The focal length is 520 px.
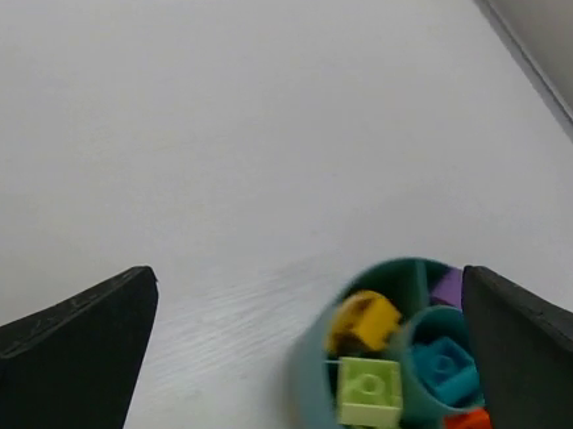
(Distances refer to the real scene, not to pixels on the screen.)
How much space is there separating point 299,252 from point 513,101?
1.166ft

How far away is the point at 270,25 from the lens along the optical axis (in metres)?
0.562

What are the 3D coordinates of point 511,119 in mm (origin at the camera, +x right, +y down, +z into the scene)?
(266, -113, 591)

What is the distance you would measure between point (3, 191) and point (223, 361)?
20.9 cm

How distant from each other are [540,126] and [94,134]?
19.40 inches

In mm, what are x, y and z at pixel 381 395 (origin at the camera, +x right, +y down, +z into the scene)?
(53, 101, 283)

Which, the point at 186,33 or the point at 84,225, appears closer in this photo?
the point at 84,225

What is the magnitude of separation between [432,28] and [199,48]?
300 millimetres

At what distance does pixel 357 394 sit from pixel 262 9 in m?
0.440

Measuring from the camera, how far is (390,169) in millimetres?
507

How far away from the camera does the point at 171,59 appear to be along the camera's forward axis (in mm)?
505

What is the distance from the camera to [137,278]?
0.467ft

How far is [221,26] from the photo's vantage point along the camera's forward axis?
543 millimetres

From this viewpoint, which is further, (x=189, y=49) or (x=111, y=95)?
(x=189, y=49)

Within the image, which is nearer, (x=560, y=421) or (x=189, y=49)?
(x=560, y=421)

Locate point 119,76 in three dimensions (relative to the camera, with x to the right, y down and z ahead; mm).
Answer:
(-151, -125, 480)

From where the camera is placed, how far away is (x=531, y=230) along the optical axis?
51.5 centimetres

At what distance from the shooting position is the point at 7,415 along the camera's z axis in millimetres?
85

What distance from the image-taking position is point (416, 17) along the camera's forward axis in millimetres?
637

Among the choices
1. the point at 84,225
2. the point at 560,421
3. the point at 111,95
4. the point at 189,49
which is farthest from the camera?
the point at 189,49

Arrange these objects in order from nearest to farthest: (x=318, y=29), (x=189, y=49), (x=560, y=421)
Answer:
(x=560, y=421) → (x=189, y=49) → (x=318, y=29)

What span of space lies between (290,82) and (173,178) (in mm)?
169

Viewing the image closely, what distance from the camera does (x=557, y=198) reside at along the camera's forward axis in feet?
1.797
